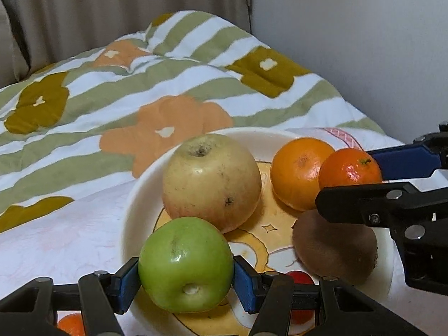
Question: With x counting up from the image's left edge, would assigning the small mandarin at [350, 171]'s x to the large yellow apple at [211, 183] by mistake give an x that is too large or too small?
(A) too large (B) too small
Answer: (A)

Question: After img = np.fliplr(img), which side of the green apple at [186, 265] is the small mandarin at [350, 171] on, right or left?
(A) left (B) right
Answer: (A)

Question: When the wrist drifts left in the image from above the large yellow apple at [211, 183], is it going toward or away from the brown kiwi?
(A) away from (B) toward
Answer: (A)

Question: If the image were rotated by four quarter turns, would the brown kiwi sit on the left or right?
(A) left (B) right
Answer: (B)

